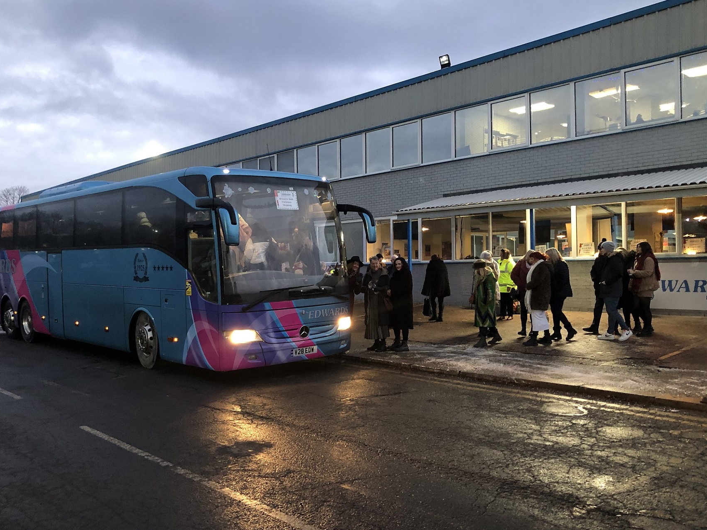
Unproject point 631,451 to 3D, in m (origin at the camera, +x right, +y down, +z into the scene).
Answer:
(2.47, 1.66, 5.36)

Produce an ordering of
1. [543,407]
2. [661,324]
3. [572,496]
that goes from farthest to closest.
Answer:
[661,324] → [543,407] → [572,496]

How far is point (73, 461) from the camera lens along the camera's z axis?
5261 millimetres

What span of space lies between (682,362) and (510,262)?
5.46 metres

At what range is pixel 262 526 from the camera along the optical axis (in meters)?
3.86

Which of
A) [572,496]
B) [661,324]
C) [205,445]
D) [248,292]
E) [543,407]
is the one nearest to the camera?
[572,496]

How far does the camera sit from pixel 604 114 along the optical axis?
53.2 feet

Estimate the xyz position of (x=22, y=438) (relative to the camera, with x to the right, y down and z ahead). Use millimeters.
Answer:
(-3350, 1760, 5982)

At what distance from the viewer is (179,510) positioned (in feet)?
13.6

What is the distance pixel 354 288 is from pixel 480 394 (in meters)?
6.06

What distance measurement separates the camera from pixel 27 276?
1353 centimetres

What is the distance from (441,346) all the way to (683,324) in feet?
17.7

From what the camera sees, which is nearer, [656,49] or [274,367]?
[274,367]

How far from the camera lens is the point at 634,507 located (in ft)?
13.4

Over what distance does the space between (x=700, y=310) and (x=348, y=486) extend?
12160 millimetres

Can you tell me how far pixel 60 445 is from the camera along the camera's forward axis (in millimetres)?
5731

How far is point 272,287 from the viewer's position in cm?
862

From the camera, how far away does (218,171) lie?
341 inches

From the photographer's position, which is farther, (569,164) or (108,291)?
(569,164)

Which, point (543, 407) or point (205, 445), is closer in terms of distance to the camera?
point (205, 445)

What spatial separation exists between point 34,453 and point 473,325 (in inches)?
370

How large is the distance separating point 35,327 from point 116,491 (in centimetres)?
1033

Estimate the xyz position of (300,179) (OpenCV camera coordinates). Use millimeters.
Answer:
(-842, -1358, 9470)
